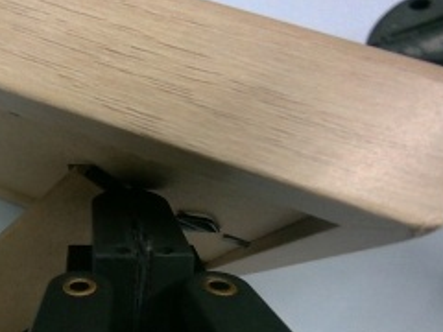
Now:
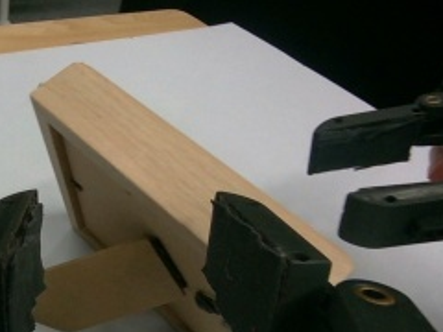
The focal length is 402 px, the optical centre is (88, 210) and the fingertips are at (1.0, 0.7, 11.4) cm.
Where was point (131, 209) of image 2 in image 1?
[33, 136]
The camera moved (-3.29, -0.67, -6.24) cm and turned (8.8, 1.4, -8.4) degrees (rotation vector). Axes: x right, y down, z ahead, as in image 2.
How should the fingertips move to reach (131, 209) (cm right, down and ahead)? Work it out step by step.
In image 1: (33, 136)
Lens distortion: small
Corrected for the turn = (33, 136) rotated by (-8.8, -1.4, 8.4) degrees = (31, 190)
Shift in x = 31 - 131 = -100 px
Pixels from centre = 31 - 88 = -57 px
Depth = (focal length * move right - pixels from centre * move ahead) / shift = (402 * (-3.29) - (-57) * (-6.24)) / (-100) = (-1322.58 - 355.68) / (-100) = -1678.26 / (-100) = 16.8 cm
Right of the camera = (x - centre x) * depth / focal length = (131 - 88) * 16.8 / 402 = 1.8 cm
Down from the camera = (y - centre y) * depth / focal length = (209 - 210) * 16.8 / 402 = 0.0 cm
Offset = (right, down, depth) - fingertips = (1.8, 0.0, 16.8) - (1.0, 0.7, 11.4) = (0.8, -0.7, 5.4) cm
Between the fingers? no
